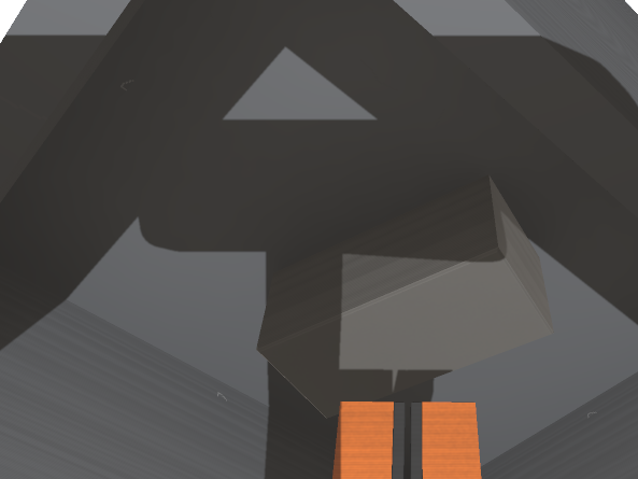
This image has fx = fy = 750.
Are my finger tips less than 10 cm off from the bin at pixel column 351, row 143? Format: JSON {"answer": true}
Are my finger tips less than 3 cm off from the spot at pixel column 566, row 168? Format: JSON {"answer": false}
